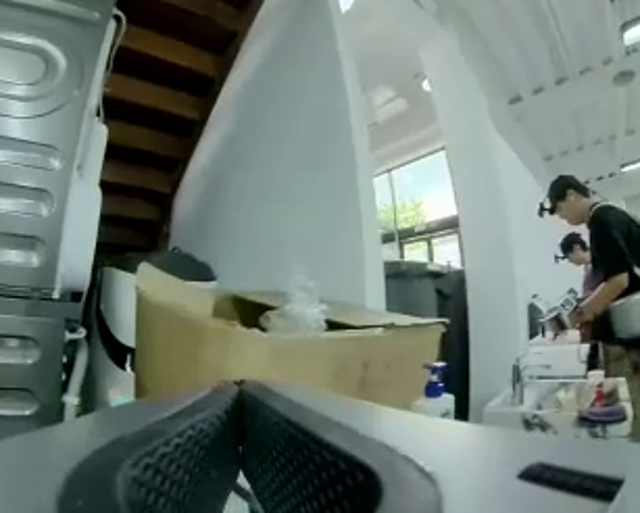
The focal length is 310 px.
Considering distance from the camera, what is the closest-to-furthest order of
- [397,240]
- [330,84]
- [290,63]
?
[330,84] → [290,63] → [397,240]

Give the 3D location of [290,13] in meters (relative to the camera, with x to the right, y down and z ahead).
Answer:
(-0.085, -1.289, 1.418)

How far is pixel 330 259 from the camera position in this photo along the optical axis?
3.664ft

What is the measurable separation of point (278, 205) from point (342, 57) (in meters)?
0.680

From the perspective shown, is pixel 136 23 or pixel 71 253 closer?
pixel 71 253

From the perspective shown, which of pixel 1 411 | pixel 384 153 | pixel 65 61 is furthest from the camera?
pixel 384 153

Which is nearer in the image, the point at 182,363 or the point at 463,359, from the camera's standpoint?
the point at 182,363

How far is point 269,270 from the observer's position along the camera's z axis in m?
1.357

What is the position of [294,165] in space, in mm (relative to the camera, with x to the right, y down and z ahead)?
(-96, -383, 1304)

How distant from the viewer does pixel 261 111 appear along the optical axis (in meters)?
1.553

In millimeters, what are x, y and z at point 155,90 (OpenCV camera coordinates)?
(-915, -979, 1505)

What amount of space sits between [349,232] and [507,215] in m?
0.959

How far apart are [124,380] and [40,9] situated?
4.094 ft

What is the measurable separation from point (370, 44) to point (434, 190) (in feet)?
7.078

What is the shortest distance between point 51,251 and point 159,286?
1.136 feet

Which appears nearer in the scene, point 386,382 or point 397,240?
point 386,382

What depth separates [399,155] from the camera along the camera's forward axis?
373.8 centimetres

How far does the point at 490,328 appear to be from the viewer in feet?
5.076

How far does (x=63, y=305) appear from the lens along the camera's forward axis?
44.6 centimetres

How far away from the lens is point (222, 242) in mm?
1704

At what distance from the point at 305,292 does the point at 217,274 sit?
1140 mm

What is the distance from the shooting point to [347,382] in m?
0.534

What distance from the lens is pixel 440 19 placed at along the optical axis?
1715 mm
